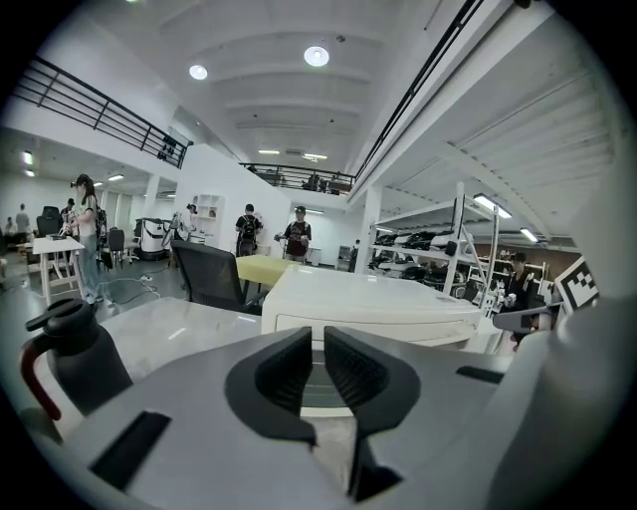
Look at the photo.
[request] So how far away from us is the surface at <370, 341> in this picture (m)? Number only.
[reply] 0.08
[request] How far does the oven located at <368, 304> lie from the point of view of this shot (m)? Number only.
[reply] 0.20
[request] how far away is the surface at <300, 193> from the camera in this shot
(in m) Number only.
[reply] 5.11
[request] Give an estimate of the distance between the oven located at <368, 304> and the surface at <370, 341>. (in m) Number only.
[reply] 0.13
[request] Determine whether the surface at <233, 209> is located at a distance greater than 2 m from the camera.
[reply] Yes
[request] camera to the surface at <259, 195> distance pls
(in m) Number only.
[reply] 3.69
